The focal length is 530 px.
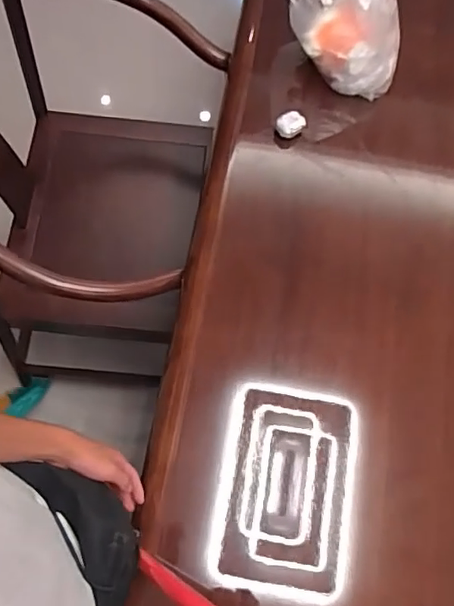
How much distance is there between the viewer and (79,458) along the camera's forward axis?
0.606 meters

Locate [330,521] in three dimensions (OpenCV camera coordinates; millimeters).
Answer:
(484, 1019, 2427)

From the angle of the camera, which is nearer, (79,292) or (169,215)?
(79,292)

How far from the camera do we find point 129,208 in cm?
135.6

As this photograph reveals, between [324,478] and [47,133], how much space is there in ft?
6.318

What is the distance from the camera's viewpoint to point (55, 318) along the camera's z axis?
1.102 metres

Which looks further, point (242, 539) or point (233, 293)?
point (242, 539)

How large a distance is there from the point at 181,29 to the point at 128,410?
1272 mm

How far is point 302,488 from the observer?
97.73 inches

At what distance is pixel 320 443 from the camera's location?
8.169 ft

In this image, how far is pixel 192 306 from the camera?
83.8 centimetres

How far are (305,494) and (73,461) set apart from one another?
208.4cm

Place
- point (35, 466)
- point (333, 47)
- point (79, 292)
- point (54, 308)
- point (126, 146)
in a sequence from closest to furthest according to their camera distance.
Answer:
point (35, 466)
point (79, 292)
point (333, 47)
point (54, 308)
point (126, 146)

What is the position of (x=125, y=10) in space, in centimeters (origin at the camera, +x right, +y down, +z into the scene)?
(-21.0, -59.2, 114.0)

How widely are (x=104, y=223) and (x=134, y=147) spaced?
195mm

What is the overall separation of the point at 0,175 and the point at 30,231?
0.534ft

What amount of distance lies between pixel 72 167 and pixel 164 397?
0.727 metres

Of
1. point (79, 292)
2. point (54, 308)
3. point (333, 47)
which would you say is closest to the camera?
point (79, 292)

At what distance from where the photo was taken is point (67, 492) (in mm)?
594

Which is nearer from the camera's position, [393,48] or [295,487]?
[393,48]

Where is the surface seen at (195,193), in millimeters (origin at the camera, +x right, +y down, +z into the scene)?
(-81, -266, 1348)

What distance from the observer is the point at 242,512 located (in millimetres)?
2438

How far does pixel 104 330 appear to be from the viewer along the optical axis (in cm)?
112.6
